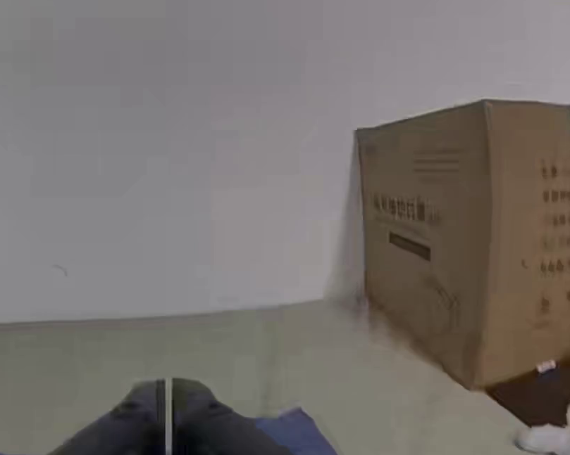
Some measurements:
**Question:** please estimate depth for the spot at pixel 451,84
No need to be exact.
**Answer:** ~121 cm

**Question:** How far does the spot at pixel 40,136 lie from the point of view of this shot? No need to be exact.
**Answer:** ~100 cm

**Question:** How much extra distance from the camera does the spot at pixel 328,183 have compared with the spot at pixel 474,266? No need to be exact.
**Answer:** ~51 cm

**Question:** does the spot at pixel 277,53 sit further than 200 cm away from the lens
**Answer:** no

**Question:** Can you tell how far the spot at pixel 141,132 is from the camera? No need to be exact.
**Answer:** ~106 cm

